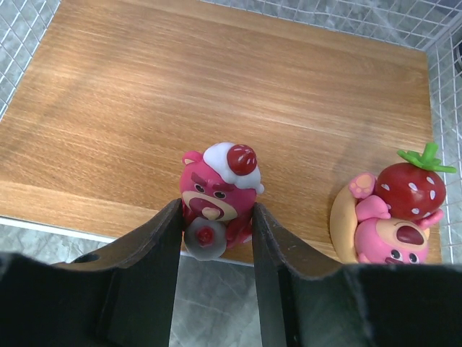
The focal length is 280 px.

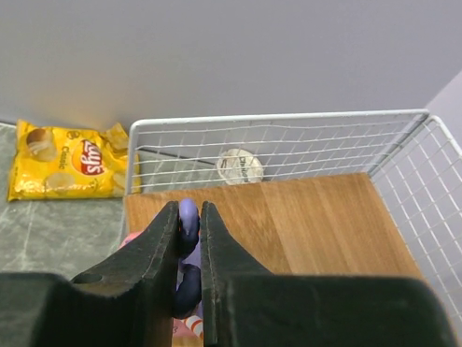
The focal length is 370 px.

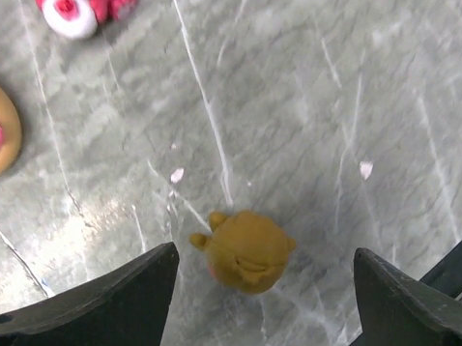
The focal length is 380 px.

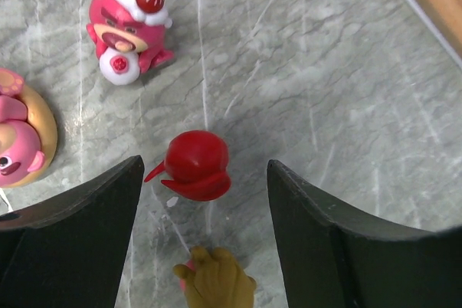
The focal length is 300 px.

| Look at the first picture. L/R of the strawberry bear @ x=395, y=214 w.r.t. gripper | right |
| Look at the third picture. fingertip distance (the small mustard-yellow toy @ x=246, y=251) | 0.9 centimetres |
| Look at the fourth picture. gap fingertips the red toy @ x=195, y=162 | 0.5 centimetres |
